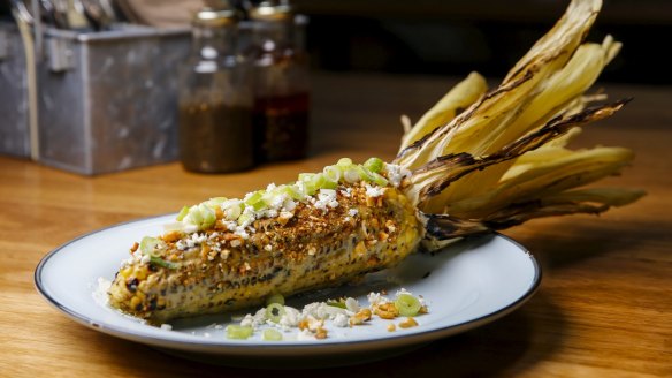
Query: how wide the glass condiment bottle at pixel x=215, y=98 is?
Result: 5.8 cm.
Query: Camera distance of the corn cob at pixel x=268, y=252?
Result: 91.6 cm.
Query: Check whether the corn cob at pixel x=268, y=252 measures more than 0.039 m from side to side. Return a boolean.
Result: True
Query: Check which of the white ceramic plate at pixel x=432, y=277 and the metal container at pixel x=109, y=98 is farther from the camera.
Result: The metal container.
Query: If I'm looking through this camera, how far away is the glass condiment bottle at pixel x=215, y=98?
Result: 131.1 cm.
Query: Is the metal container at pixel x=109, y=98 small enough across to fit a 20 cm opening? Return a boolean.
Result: True
